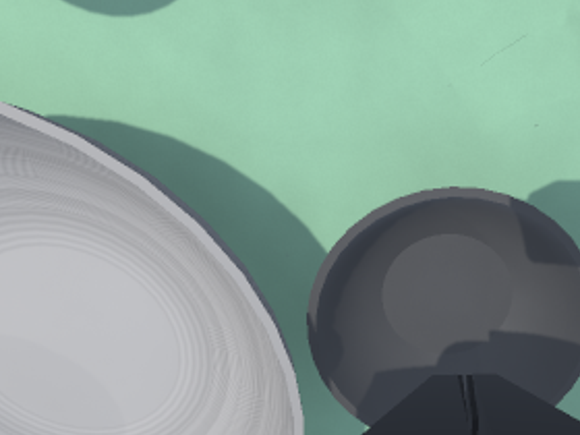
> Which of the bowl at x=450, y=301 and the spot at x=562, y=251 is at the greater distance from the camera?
The bowl at x=450, y=301 is the more distant one.
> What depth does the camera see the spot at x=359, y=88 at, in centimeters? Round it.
It's 18 cm away.
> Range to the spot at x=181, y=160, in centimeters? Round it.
Estimated at 20 cm.
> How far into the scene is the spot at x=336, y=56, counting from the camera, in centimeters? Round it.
18 cm from the camera.
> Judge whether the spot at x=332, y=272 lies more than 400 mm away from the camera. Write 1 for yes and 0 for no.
0
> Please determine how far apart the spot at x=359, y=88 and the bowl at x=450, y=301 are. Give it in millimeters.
I'd say 82 mm.
